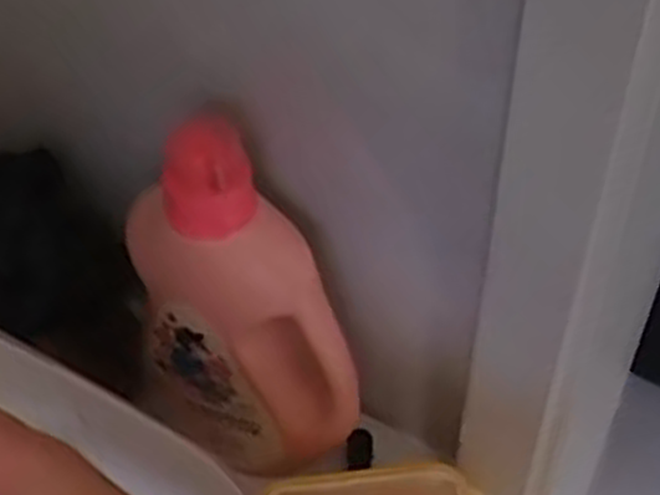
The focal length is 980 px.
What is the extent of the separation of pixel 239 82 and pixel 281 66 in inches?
1.42

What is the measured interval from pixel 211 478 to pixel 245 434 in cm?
11.8

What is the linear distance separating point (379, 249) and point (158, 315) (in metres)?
0.131

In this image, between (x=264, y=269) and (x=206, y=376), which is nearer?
(x=264, y=269)

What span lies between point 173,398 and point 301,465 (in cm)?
8.9

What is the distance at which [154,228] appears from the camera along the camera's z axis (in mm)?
520

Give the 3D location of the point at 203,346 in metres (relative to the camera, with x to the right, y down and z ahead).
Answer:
(-0.071, 0.055, 0.551)

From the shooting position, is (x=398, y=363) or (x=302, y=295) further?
(x=398, y=363)

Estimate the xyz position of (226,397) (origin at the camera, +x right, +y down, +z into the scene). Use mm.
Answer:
(-61, 88, 579)

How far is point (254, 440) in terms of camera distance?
0.596m

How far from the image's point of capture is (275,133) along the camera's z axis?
553 mm

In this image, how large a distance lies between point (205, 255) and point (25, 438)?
5.86 inches

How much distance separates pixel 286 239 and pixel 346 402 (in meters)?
0.113

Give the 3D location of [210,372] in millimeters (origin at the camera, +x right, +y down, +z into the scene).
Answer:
(-68, 71, 563)

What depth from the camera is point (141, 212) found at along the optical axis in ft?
1.729

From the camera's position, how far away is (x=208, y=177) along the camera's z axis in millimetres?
490

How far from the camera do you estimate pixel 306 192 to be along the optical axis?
0.568m

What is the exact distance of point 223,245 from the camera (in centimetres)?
51.5

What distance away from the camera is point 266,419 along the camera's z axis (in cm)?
57.7

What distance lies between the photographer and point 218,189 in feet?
1.634

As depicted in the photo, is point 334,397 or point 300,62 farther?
point 334,397
